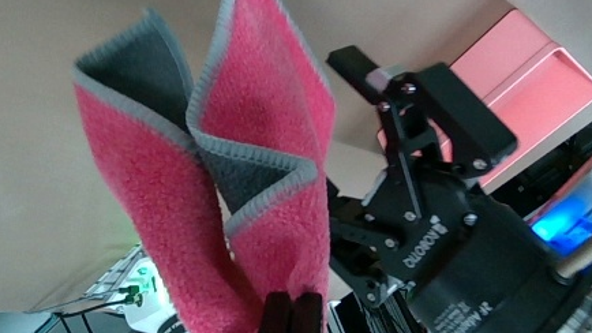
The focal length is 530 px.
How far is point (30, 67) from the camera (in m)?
0.537
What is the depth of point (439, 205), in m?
0.284
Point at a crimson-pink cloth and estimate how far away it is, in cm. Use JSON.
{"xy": [254, 109], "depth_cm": 17.8}
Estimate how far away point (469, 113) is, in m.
0.269
